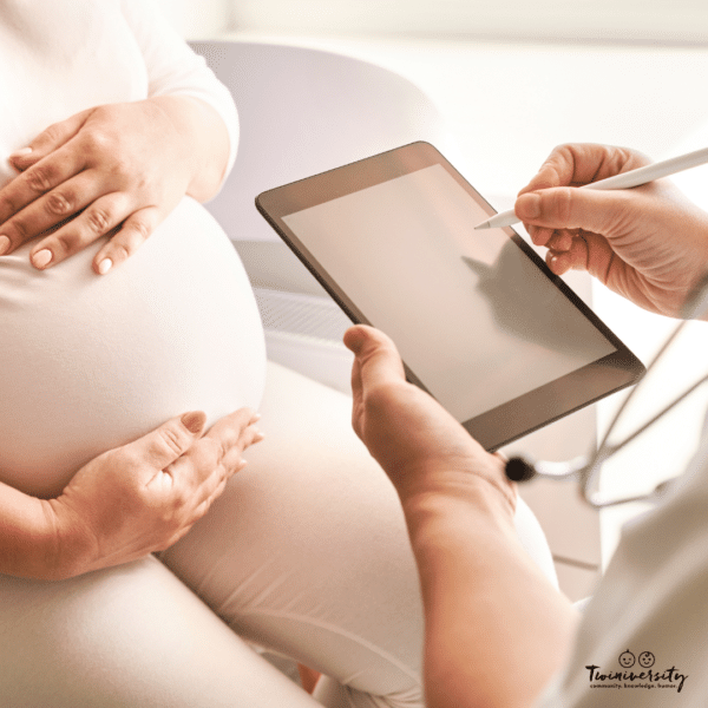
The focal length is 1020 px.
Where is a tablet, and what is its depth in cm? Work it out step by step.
Location: (451, 292)
Edges: (309, 178), (592, 401)
Apparent size = sqrt((592 - 309)**2 + (401 - 178)**2) = 360 px
True size ~ 21.0 cm
Depth = focal length * true size / apparent size = 1020 * 21.0 / 360 = 59.5 cm
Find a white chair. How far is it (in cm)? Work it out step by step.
Location: (293, 148)
Edges: (290, 367), (314, 51)
Apparent size = sqrt((314 - 290)**2 + (367 - 51)**2) = 317 px
True size ~ 26.2 cm
Depth = focal length * true size / apparent size = 1020 * 26.2 / 317 = 84.3 cm
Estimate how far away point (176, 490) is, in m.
0.556
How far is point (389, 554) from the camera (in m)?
0.579
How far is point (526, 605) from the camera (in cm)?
39.5
